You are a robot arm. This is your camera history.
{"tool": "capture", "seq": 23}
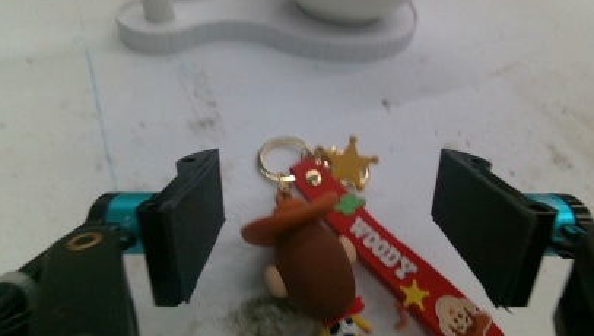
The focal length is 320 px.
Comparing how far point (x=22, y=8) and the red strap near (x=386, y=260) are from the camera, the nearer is the red strap near (x=386, y=260).
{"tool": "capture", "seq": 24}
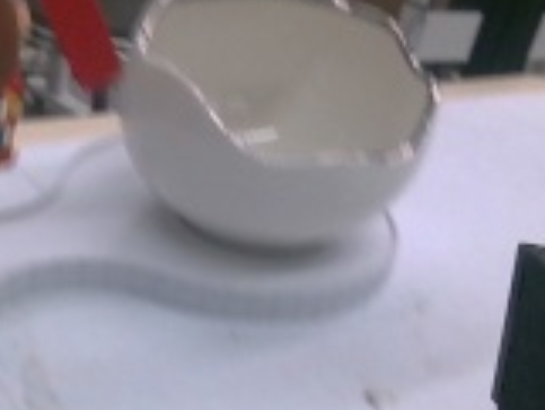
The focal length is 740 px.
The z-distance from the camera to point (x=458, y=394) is 293 millimetres.
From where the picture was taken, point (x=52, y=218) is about 320 millimetres away.
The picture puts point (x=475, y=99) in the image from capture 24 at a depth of 667 millimetres.
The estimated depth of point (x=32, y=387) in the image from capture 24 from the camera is 241 millimetres.
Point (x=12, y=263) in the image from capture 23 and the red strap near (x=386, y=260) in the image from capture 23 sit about 147 millimetres from each other.
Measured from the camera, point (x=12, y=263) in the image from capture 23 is 124 millimetres away.
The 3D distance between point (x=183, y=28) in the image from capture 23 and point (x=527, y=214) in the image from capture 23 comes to 229 millimetres.
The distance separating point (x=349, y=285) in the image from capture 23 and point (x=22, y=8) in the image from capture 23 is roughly 307 millimetres.
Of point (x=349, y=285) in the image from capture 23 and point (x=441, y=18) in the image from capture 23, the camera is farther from point (x=441, y=18) in the image from capture 23.
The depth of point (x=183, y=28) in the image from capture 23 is 223 millimetres.
